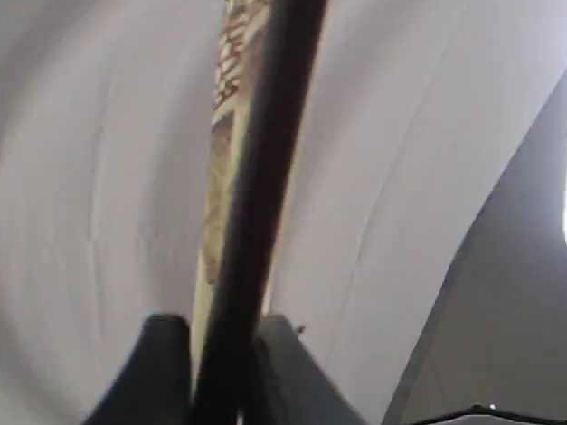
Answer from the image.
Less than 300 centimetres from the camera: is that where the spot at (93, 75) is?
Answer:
yes
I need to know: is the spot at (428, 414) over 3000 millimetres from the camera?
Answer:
no
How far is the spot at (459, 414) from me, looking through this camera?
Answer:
263 centimetres
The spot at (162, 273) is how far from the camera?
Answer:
163 centimetres
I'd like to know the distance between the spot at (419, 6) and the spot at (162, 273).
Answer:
71 centimetres
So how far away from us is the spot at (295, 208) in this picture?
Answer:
154 centimetres
